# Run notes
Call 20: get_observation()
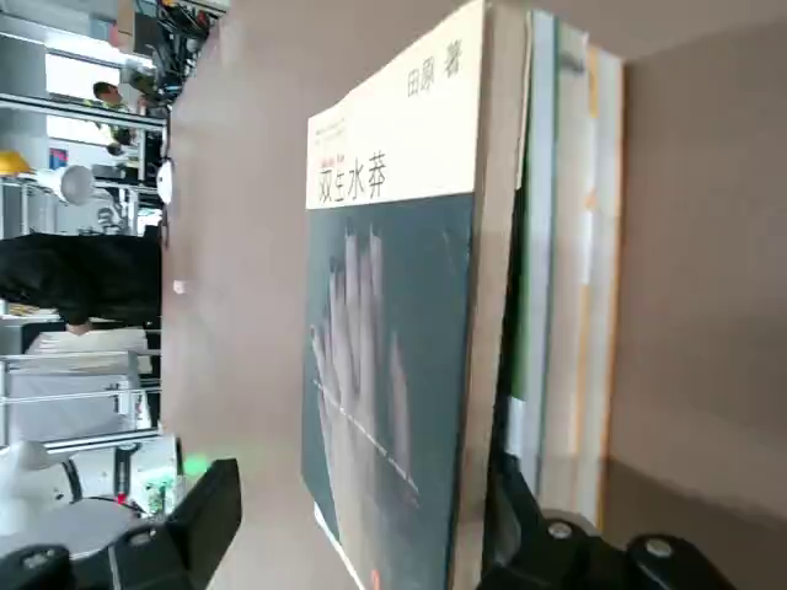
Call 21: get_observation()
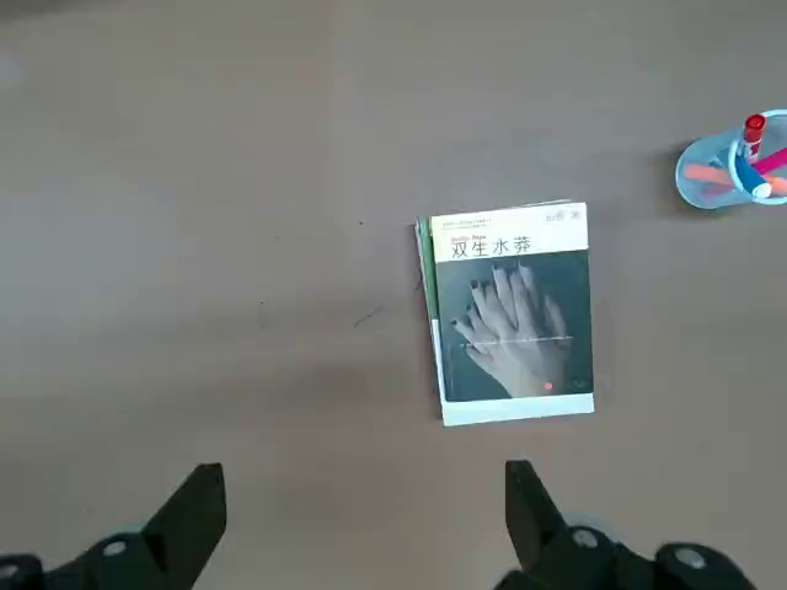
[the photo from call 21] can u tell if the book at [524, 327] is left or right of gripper right
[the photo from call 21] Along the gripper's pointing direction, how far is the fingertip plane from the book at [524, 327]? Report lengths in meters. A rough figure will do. 0.37 m
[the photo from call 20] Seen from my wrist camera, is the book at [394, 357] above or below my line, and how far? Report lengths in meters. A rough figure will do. 0.03 m up
